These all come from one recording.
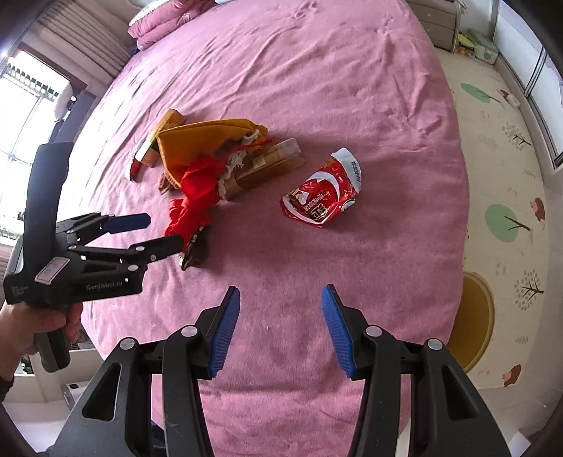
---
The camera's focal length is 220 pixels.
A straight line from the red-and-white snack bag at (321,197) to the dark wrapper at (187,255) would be 17.6 cm long.
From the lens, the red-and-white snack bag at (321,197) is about 21.5 cm away.
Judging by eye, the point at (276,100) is 29.3 cm from the camera.
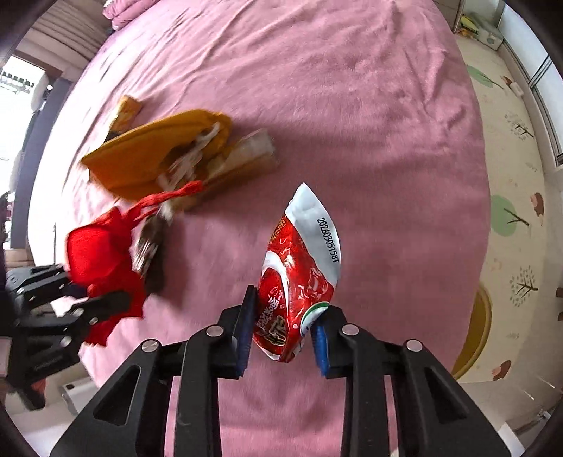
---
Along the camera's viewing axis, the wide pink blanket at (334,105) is 17.2 cm out.
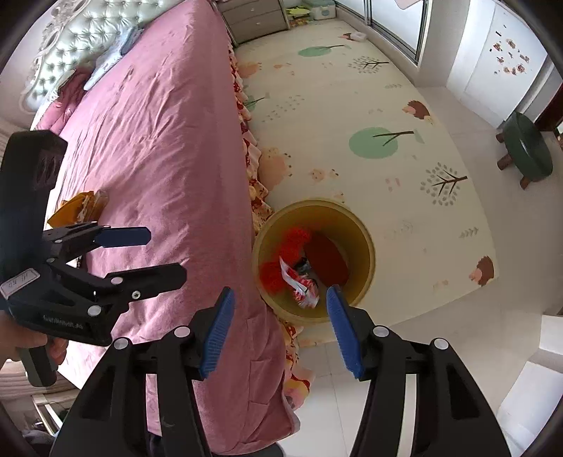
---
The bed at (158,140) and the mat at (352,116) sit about 78.7 cm from each other.
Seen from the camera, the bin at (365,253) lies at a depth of 49.2 cm.
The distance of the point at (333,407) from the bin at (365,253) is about 65.0 cm.
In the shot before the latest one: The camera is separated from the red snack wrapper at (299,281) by 9.1 cm.
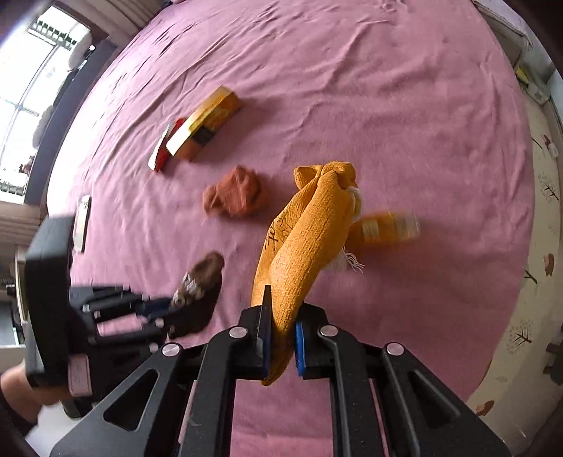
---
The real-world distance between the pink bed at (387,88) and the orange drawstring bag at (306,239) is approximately 26.8 cm.
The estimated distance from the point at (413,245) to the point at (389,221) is 4.7 cm.
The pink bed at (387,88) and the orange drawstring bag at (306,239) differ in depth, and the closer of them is the orange drawstring bag.
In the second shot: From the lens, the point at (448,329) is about 13.7 cm away.
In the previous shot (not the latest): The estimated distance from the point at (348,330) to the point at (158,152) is 40.4 cm.
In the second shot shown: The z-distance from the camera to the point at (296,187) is 17.7 cm.
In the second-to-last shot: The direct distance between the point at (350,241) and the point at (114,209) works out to 58.4 cm.
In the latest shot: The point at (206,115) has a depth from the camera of 25.4 cm.
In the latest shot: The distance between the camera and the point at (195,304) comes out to 18.1 cm.
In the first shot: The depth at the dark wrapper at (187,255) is 25.4 cm.
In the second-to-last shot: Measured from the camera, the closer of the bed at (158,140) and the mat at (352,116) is the bed.
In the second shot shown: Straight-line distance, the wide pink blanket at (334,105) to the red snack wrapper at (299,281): 16.9 cm.
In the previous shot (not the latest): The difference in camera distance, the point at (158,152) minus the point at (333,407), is -30.4 cm.
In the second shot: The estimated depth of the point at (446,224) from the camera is 14.4 cm.
